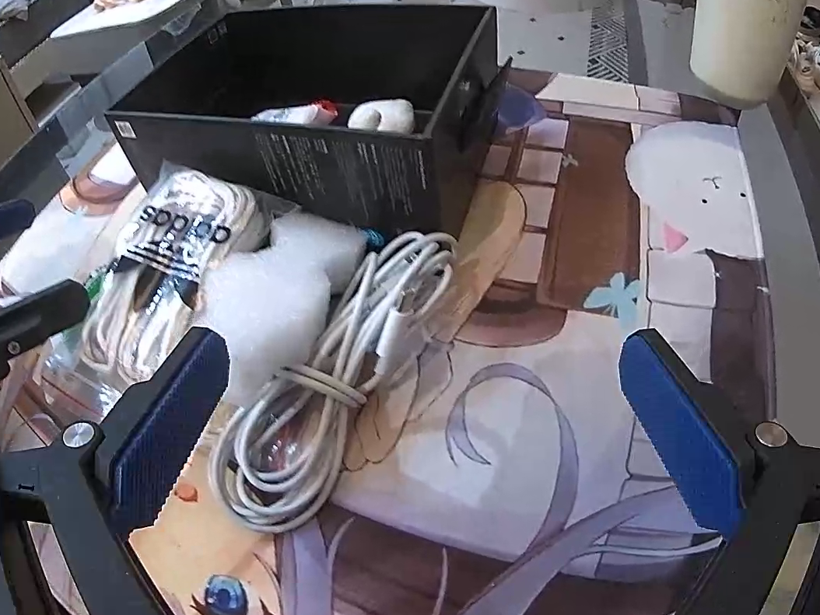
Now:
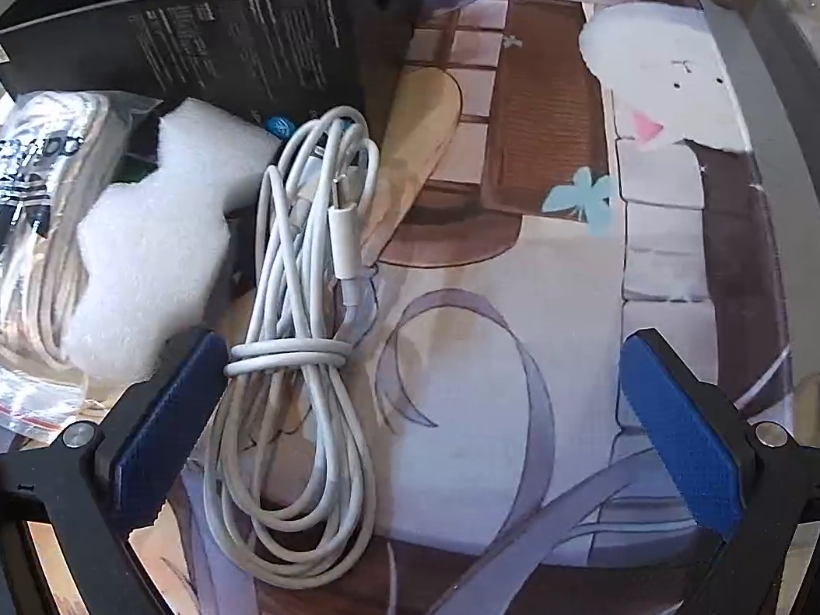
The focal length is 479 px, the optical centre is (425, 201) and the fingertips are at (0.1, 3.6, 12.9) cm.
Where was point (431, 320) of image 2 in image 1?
[491, 386]
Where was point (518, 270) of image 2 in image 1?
[561, 352]
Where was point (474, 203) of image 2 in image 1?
[531, 299]
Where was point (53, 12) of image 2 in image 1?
[185, 112]
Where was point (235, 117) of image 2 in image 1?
[338, 227]
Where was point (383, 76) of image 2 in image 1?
[460, 192]
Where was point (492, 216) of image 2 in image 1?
[544, 310]
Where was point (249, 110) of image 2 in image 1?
[347, 220]
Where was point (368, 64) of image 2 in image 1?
[447, 188]
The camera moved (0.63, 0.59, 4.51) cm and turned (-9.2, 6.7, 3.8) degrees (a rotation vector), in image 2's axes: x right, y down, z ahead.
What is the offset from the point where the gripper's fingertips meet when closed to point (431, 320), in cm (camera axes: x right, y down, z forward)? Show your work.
Same point in image 1: (491, 386)
Lens distortion: too large to triangulate
Estimated depth ≈ 13.2 cm
Right of the camera = (x − centre x) × depth / focal length = (431 − 425) × 13.2 / 479 = 0.2 cm
Down from the camera = (y − centre y) × depth / focal length = (320 − 201) × 13.2 / 479 = 3.3 cm
From the fingertips = (right, down, depth) − fingertips = (0.2, 3.3, 13.2) − (0.1, 3.6, 12.9) = (0.1, -0.3, 0.3) cm
Between the fingers? yes
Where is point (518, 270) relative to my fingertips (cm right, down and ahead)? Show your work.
Same point in image 1: (561, 352)
Lens distortion: too large to triangulate
Estimated depth ≈ 14.0 cm
Right of the camera = (x − centre x) × depth / focal length = (518 − 425) × 14.0 / 479 = 2.7 cm
Down from the camera = (y − centre y) × depth / focal length = (270 − 201) × 14.0 / 479 = 2.0 cm
From the fingertips = (right, down, depth) − fingertips = (2.7, 2.0, 14.0) − (0.1, 3.6, 12.9) = (2.6, -1.6, 1.1) cm
Between the fingers? maybe
